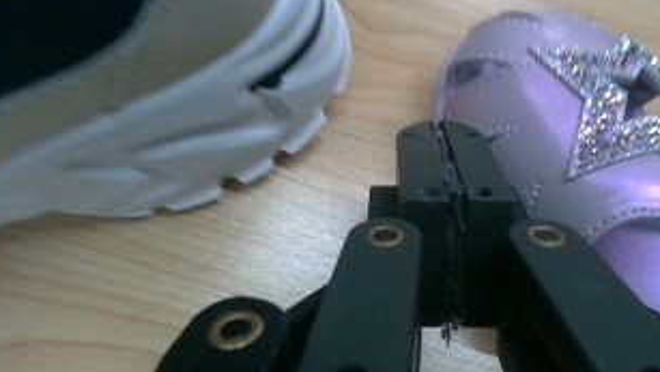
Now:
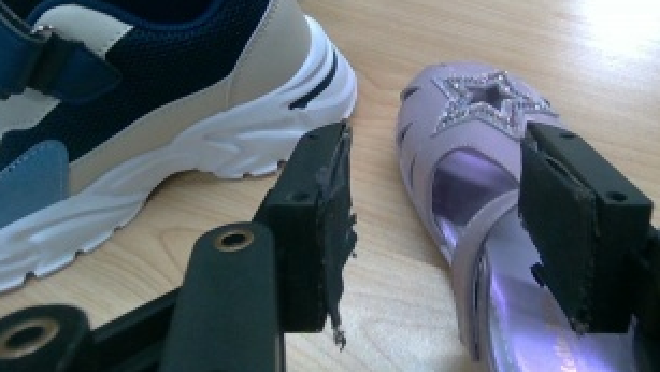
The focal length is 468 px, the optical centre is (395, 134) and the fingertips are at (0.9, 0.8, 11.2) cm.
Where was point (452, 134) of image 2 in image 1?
[617, 181]
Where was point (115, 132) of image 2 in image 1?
out of view
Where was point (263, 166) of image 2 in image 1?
[194, 194]
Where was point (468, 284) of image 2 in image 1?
out of view
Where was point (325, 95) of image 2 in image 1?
[312, 61]
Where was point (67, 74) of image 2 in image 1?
out of view
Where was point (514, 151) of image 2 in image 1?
out of view
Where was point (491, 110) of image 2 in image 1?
out of view
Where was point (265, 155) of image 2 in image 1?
[200, 177]
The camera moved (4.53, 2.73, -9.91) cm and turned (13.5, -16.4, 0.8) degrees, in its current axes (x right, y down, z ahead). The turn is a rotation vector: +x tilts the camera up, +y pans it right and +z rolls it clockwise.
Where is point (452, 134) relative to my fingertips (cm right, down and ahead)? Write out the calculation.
In image 1: (617, 181)
Lens distortion: small
Corrected for the turn = (617, 181) rotated by (-13.5, 16.4, -0.8) degrees = (837, 317)
Disparity in x = 837 - 452 = 385 px
Pixels from centre = 837 - 395 = 442 px
Depth = (focal length · move right - pixels from centre · move ahead) / disparity = (468 · 4.53 - 442 · (-9.91)) / 385 = (2120.04 - (-4380.22)) / 385 = 6500.26 / 385 = 16.9 cm
Right of the camera = (x - centre x) · depth / focal length = (452 - 395) · 16.9 / 468 = 2.1 cm
Down from the camera = (y - centre y) · depth / focal length = (134 - 134) · 16.9 / 468 = 0.0 cm
From the fingertips = (right, down, depth) - fingertips = (2.1, 0.0, 16.9) - (0.9, 0.8, 11.2) = (1.2, -0.8, 5.7) cm
Would the fingertips close on that exact spot? no
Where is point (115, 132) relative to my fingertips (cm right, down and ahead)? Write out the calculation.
In image 1: out of view, so can't triangulate
Depth by eye ≈ 17.6 cm
Right of the camera = (x - centre x) · depth / focal length = (115 - 395) · 17.6 / 468 = -10.5 cm
Down from the camera = (y - centre y) · depth / focal length = (132 - 134) · 17.6 / 468 = -0.1 cm
From the fingertips = (right, down, depth) - fingertips = (-10.5, -0.1, 17.6) - (0.9, 0.8, 11.2) = (-11.4, -0.9, 6.4) cm
Would the fingertips close on that exact spot? no
